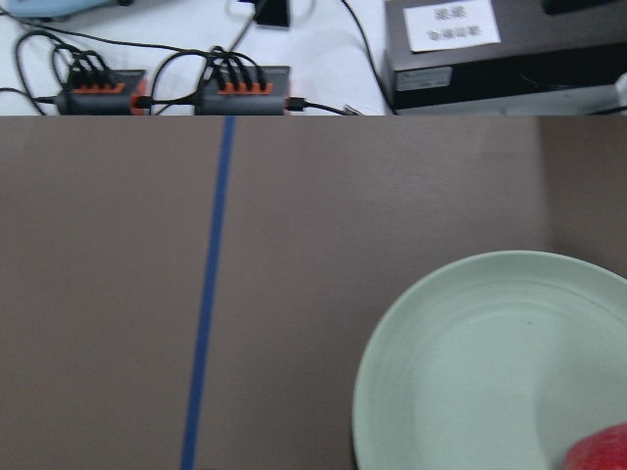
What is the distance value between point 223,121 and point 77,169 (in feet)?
0.450

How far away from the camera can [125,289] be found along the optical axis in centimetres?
36.4

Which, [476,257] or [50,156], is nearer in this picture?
[476,257]

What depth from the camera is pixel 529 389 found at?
30.1 centimetres

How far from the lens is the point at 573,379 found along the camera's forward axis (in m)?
0.299

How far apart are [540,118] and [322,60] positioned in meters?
0.265

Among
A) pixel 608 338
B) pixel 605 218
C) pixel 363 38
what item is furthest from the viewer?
pixel 363 38

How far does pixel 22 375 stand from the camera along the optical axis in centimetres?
35.5

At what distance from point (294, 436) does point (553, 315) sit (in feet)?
0.650

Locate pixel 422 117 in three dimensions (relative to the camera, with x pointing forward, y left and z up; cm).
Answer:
(37.0, -8.9, 9.5)

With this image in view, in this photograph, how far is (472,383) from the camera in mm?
307

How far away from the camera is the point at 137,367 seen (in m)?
0.345

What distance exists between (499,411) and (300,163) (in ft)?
0.768

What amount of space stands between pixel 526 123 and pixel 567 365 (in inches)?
7.24

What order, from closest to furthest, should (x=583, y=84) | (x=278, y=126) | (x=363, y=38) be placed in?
(x=278, y=126)
(x=583, y=84)
(x=363, y=38)

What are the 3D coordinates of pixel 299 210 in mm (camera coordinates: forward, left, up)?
(363, 12, 19)

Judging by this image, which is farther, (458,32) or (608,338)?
(458,32)

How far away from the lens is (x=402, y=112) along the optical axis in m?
0.482

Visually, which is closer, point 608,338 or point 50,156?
point 608,338

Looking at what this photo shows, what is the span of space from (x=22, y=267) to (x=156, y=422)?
7.00 inches

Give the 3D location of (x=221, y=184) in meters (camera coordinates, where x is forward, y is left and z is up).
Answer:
(0.378, 0.077, 0.041)

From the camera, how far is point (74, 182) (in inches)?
15.64

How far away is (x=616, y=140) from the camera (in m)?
0.344
